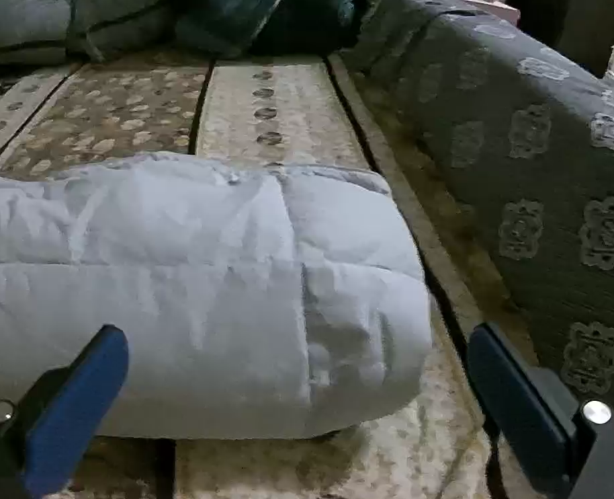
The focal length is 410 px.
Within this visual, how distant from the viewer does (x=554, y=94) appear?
40.8 centimetres

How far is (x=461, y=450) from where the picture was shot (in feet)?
1.053

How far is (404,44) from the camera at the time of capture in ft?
2.450

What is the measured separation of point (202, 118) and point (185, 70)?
283 mm

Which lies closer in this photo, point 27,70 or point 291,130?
point 291,130

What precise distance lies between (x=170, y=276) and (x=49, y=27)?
1.142 m

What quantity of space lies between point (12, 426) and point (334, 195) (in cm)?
35.7

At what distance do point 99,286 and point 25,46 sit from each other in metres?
1.151

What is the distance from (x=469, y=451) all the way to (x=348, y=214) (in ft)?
0.790

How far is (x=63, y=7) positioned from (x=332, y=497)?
4.525ft

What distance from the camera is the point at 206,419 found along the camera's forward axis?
287mm

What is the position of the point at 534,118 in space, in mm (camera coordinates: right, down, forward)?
(278, -151, 428)

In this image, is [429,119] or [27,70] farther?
[27,70]

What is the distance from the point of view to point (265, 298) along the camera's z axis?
0.995ft

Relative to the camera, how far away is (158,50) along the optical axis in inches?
41.69

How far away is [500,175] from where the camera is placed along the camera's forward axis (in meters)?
0.481

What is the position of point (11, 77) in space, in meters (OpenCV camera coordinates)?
(-0.913, -0.502, 0.947)

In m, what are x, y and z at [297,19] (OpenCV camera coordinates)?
(-0.021, -0.597, 0.958)

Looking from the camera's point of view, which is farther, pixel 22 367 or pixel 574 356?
pixel 574 356

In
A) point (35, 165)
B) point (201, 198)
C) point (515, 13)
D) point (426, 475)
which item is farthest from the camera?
point (515, 13)

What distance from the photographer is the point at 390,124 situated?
0.725 metres

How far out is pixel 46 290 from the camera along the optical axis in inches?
10.86

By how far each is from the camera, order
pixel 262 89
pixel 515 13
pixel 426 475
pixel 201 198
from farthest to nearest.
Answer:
pixel 515 13, pixel 262 89, pixel 201 198, pixel 426 475
